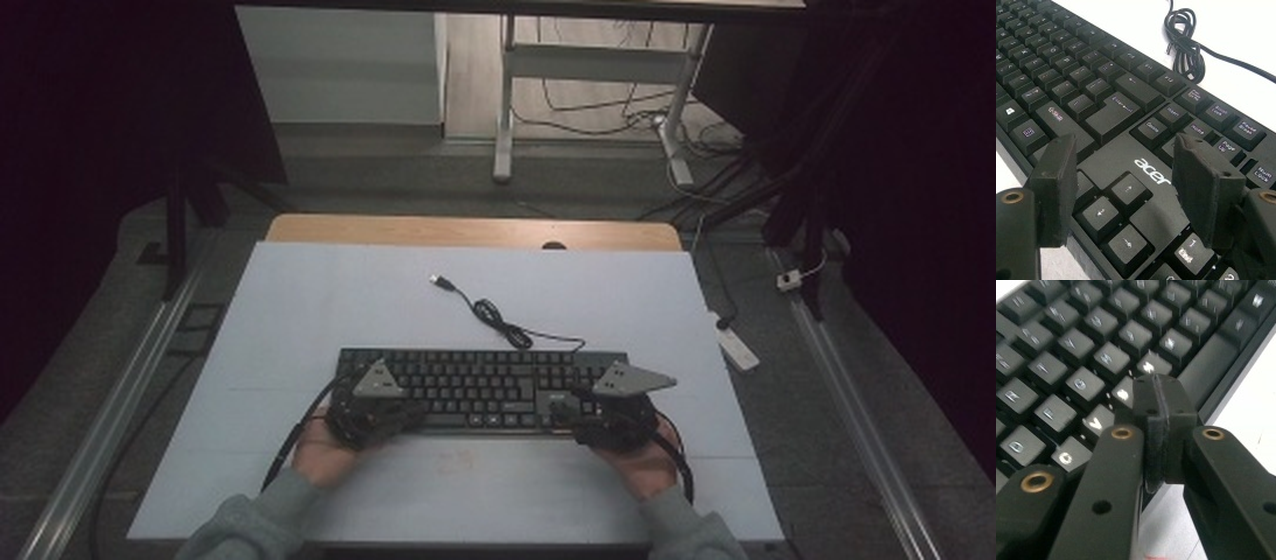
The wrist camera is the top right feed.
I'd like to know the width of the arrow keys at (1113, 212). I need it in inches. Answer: approximately 0.7 inches
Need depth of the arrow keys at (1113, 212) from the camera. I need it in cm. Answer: approximately 12.3 centimetres
